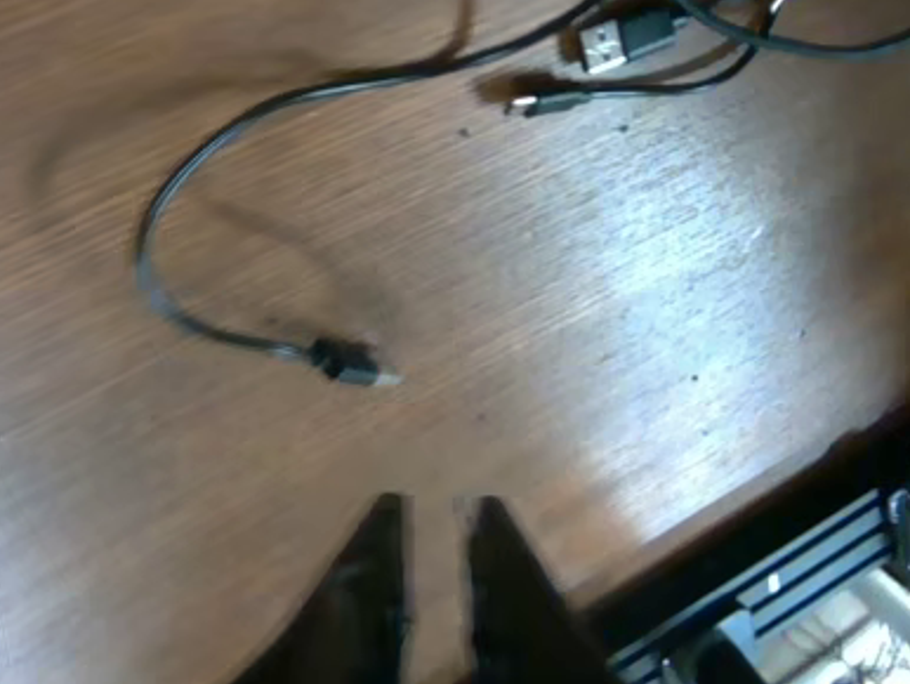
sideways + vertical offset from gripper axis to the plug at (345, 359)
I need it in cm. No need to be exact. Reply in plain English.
The gripper should go 3 cm left and 6 cm down.
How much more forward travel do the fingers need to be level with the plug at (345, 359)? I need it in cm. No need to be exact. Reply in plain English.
That'd be 12 cm.
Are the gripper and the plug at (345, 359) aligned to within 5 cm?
No.
